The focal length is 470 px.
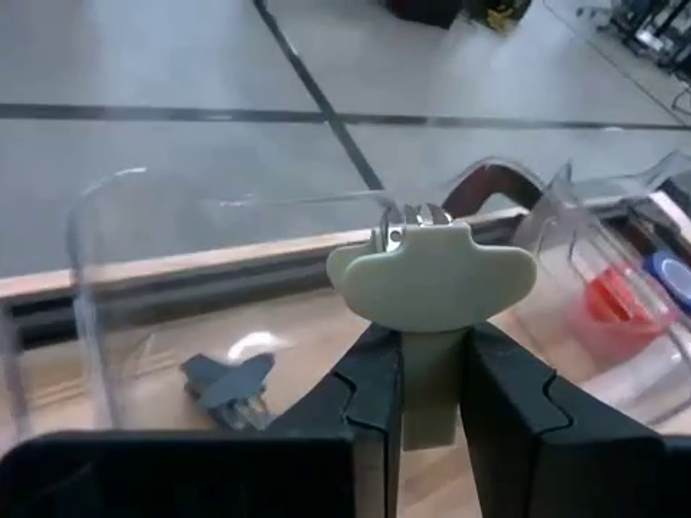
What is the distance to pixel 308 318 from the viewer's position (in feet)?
0.974

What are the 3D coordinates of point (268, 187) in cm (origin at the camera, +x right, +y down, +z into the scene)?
(-25.6, -24.1, 160.7)

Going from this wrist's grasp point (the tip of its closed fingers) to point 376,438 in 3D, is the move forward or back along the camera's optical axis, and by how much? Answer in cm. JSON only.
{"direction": "back", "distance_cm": 5.3}

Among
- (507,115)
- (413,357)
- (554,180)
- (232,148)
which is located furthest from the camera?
(507,115)

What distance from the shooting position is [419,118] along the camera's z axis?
2266 millimetres

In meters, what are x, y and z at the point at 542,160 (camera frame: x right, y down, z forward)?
(1.064, -0.533, 2.436)

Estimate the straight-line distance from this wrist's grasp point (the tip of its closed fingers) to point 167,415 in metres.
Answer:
0.175

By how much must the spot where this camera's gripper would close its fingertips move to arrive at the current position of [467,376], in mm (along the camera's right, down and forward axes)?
(4, 3, -21)

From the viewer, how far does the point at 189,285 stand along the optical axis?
26.9 cm

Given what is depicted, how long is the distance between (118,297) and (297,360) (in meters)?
0.101

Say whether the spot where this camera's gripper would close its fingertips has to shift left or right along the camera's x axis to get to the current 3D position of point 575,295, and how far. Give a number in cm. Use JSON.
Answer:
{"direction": "right", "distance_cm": 17.3}

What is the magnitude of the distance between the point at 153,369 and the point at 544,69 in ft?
12.612

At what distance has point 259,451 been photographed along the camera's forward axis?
0.113ft

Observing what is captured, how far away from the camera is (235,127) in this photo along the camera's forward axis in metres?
1.758

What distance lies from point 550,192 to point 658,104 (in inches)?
177.69

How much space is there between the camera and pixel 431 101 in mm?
2420

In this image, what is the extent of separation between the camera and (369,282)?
90 millimetres

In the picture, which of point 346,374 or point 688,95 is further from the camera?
point 688,95

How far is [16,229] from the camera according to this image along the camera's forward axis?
1.226 m

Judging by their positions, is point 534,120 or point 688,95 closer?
point 534,120

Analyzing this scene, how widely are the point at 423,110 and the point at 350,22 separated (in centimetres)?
81.8

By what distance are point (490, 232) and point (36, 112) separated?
1.596 meters

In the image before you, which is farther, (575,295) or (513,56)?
(513,56)

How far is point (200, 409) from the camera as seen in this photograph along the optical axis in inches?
9.47

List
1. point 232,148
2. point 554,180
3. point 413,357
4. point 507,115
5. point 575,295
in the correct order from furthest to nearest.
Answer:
point 507,115 → point 232,148 → point 575,295 → point 554,180 → point 413,357

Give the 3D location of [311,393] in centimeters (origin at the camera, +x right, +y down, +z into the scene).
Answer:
(-0.5, 2.0, 6.8)

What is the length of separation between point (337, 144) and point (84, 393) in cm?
174.9
